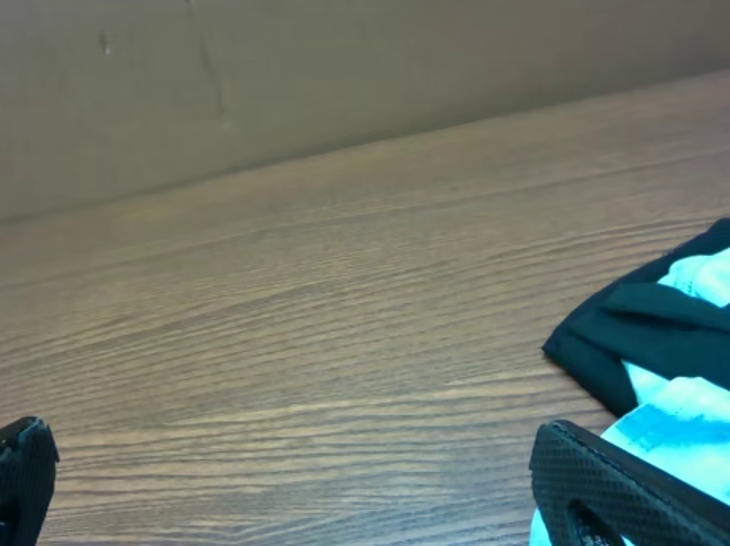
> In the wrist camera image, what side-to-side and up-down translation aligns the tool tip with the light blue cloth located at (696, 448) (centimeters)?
Right: 16.6 cm, then down: 8.7 cm
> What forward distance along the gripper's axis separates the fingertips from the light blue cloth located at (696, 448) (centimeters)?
8.7 cm
